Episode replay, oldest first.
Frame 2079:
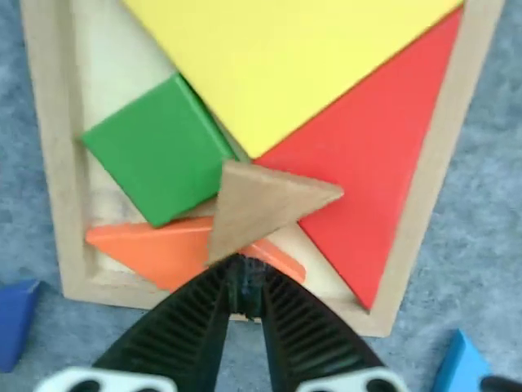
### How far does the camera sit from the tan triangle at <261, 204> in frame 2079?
3.9 inches

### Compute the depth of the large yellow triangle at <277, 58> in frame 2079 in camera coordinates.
3.8 inches

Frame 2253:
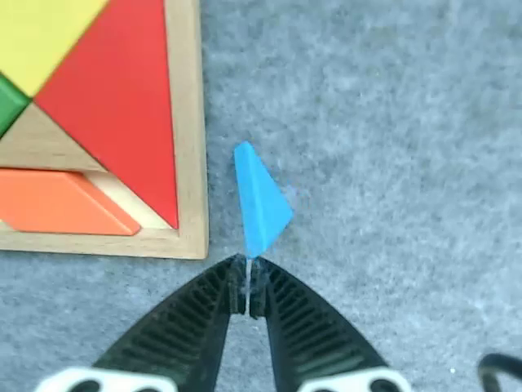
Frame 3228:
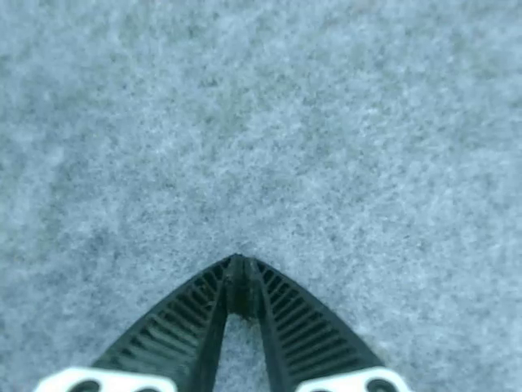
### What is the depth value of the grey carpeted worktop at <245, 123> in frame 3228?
4.5 inches

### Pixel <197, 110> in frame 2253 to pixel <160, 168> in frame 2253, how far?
1.0 inches

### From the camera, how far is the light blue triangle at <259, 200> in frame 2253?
5.2 inches

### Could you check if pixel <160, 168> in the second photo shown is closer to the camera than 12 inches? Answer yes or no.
yes

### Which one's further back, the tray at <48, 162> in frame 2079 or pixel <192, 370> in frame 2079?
the tray at <48, 162> in frame 2079

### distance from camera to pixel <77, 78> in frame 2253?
5.0 inches

